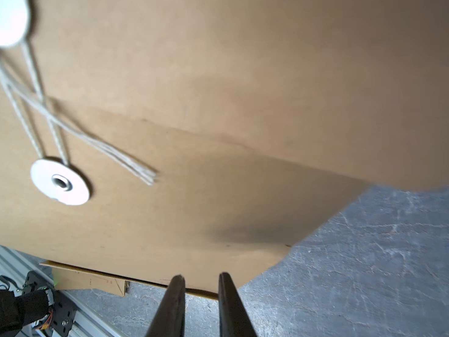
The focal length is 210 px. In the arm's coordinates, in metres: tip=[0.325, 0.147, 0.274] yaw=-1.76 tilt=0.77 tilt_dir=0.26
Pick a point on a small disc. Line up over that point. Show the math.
Small disc: pixel (59, 182)
Where the gripper would land: (232, 269)
Error right in the picture ≈ -0.051 m
Error up in the picture ≈ 0.045 m
Picture right, in the arm's axes = (cos(yaw), sin(yaw)) = (cos(-1.76), sin(-1.76)) = (-0.188, -0.982)
Picture up, in the arm's axes = (-sin(yaw), cos(yaw)) = (0.982, -0.188)
Move = error right × picture right + error up × picture up = -0.051 × (-0.188, -0.982) + 0.045 × (0.982, -0.188) = (0.054, 0.042) m
New position = tip + move = (0.325, 0.147) + (0.054, 0.042) = (0.379, 0.189) m
Length of the move = √(0.054² + 0.042²) = 0.068 m
Lined up to begin with (within 0.02 m)? 0.068 ≥ 0.02, so no
